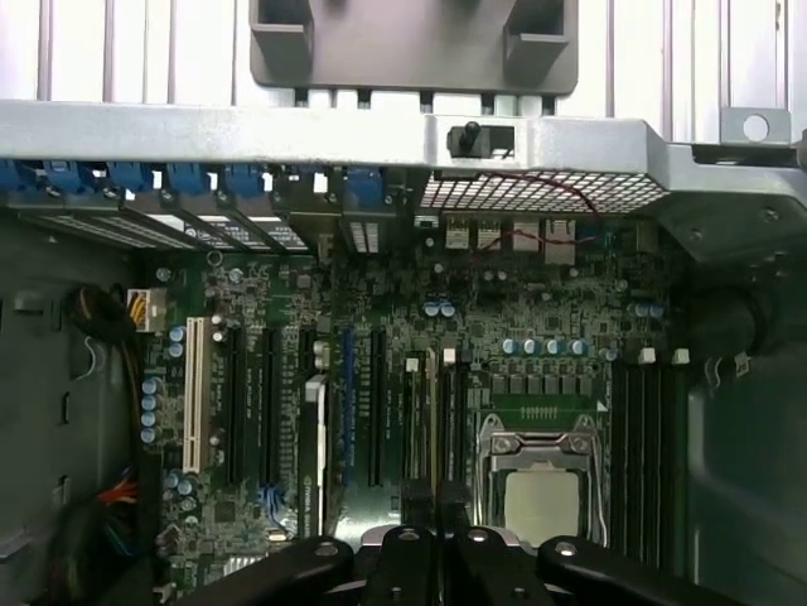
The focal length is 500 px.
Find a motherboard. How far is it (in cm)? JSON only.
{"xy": [315, 388], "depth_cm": 22.9}
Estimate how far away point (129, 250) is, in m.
0.277
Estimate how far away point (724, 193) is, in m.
0.167
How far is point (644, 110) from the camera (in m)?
0.325
